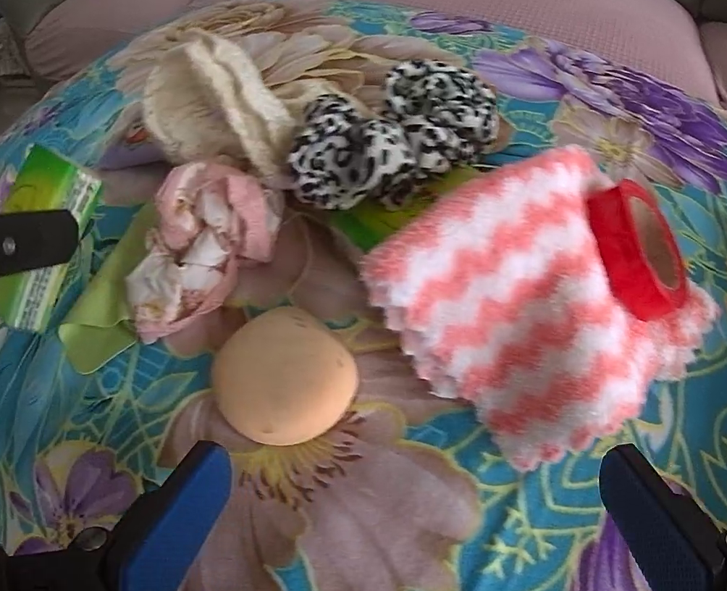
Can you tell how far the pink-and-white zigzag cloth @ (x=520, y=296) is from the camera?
~12.8 centimetres
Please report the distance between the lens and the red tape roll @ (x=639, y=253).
~12.9 centimetres
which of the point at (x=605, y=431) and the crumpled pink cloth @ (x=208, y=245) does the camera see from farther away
the crumpled pink cloth @ (x=208, y=245)
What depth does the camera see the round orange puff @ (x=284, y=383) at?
~14.5 centimetres
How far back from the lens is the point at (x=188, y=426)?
~15.2 centimetres
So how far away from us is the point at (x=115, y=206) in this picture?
~22.7 centimetres
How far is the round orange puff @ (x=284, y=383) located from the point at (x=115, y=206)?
~16.5 centimetres
